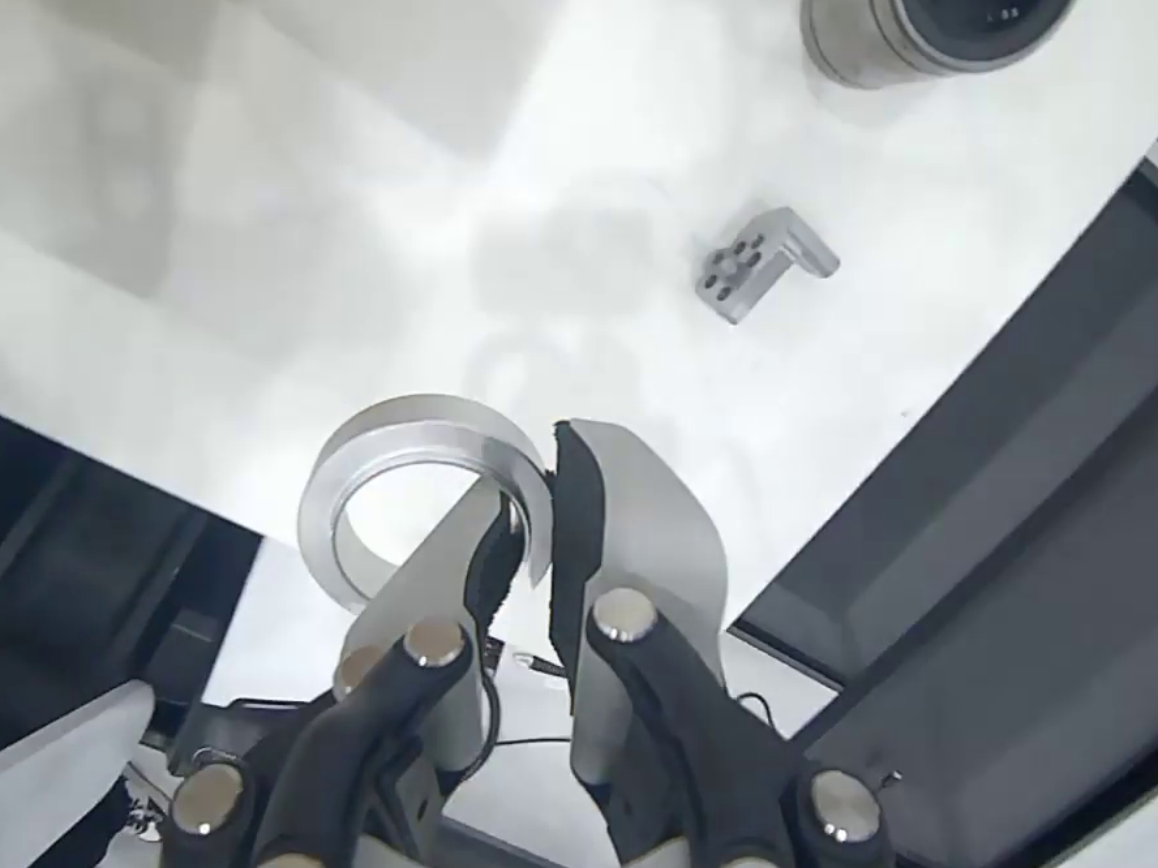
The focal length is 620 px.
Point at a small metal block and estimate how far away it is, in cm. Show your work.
Location: (775, 239)
Endpoints: (717, 312), (811, 229)
Size in pixels = √((811 − 717)² + (312 − 229)²) = 125 px
Real size ≈ 4.5 cm
Depth = focal length × real size / size in pixels = 620 × 4.5 / 125 = 22.3 cm
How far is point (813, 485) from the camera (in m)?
0.286
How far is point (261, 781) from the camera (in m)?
0.072
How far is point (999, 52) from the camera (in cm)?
14.7
